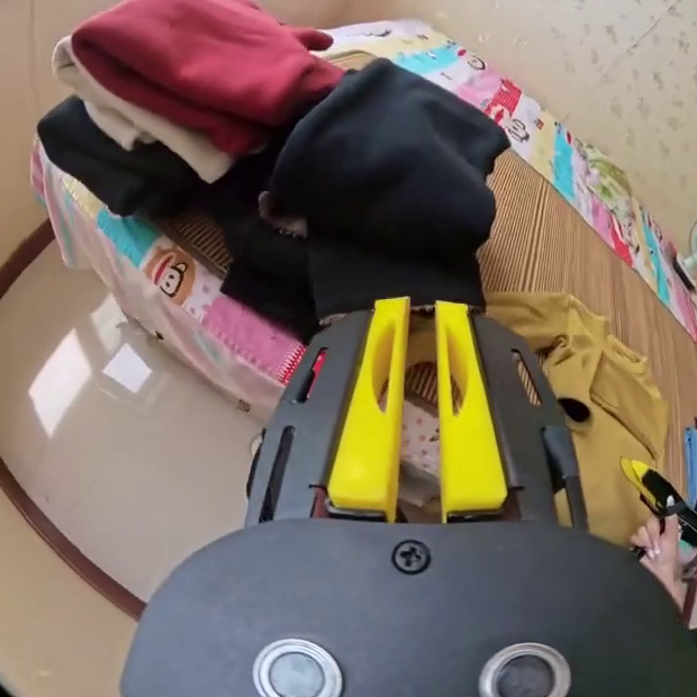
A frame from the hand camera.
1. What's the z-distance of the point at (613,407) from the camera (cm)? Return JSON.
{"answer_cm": 55.3}
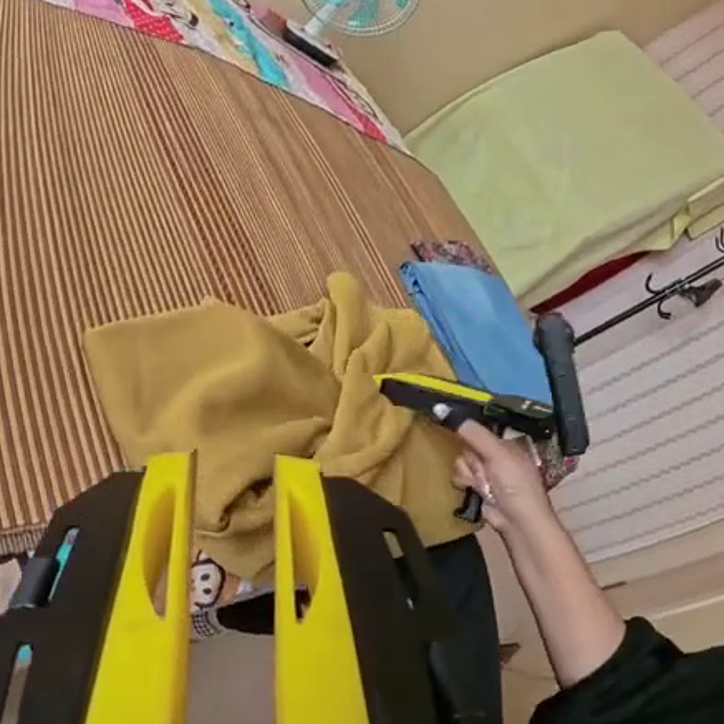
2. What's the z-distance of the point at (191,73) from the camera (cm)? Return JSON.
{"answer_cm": 75.3}
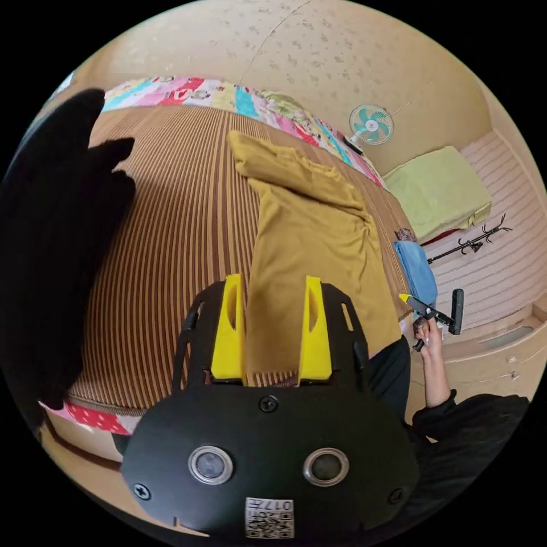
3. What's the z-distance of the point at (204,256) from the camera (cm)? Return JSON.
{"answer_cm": 22.7}
